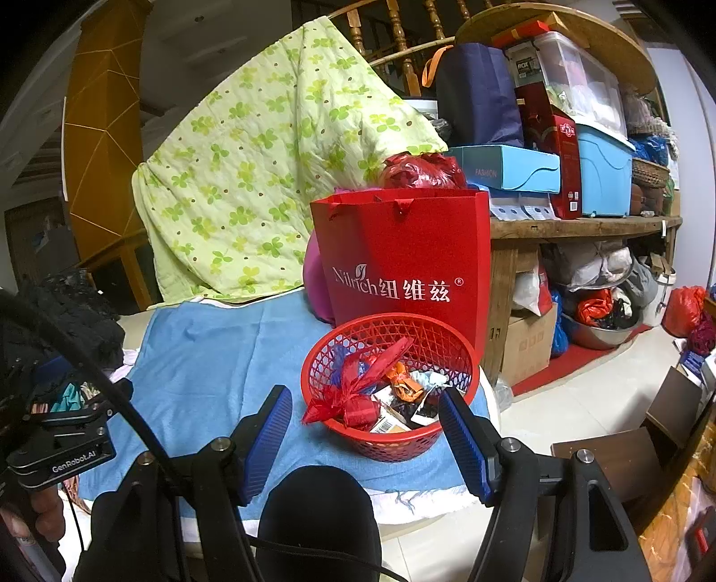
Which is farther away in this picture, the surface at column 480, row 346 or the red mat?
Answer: the red mat
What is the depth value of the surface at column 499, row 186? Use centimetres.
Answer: 53.2 cm
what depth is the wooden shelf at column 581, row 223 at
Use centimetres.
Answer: 58.9 cm
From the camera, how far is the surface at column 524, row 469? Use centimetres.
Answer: 6.4 cm
